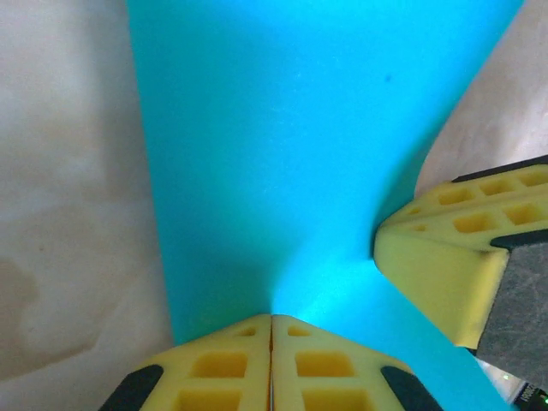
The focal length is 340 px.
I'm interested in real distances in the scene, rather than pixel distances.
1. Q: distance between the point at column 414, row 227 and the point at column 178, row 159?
Around 7.6 cm
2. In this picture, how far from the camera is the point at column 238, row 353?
Around 7.2 cm
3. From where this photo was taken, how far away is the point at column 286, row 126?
Around 8.1 cm
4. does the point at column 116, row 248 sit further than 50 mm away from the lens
Yes
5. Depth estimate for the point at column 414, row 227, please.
Around 10.5 cm
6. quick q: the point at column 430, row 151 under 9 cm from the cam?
No
